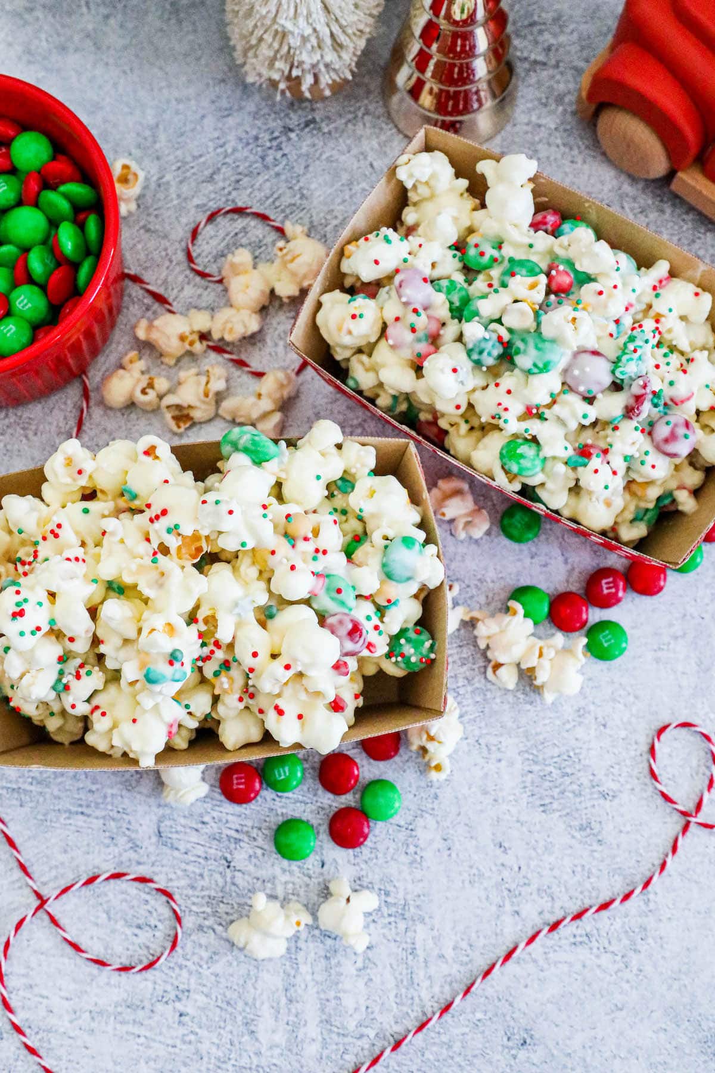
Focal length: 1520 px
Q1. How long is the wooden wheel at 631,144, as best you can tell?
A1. 31 millimetres

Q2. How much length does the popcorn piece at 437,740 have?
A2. 29 millimetres

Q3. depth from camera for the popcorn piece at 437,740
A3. 498 millimetres

